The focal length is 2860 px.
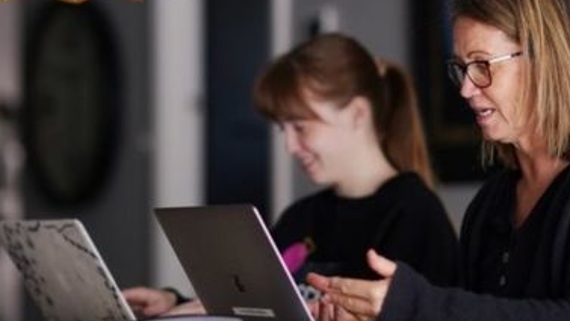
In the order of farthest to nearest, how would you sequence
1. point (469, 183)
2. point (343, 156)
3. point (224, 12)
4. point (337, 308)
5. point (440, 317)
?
point (224, 12)
point (469, 183)
point (343, 156)
point (337, 308)
point (440, 317)

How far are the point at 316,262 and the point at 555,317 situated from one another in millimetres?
1879

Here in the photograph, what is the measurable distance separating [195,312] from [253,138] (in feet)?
22.0

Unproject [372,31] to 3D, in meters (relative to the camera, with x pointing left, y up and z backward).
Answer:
(-0.25, 0.37, -8.22)

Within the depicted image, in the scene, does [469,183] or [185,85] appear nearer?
[469,183]

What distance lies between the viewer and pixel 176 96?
11.6 metres

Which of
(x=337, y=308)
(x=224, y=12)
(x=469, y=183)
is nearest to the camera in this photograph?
(x=337, y=308)

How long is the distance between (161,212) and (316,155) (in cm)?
139

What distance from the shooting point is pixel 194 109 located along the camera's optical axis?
11572mm

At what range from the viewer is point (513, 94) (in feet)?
12.4

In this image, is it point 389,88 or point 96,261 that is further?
point 389,88

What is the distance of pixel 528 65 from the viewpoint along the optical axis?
12.4 feet

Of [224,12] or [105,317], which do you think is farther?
[224,12]

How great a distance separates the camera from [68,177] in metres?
13.4

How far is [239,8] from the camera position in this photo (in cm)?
1150

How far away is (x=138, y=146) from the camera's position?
39.7 ft

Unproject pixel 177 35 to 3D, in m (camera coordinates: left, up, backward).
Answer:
(0.44, 0.51, -11.62)

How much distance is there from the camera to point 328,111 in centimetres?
536

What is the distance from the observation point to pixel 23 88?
47.7ft

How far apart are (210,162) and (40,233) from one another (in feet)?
22.9

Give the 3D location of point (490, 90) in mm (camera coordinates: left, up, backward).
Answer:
(-274, 94, -3801)

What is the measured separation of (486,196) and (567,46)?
550mm

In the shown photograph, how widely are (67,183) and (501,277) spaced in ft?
31.2
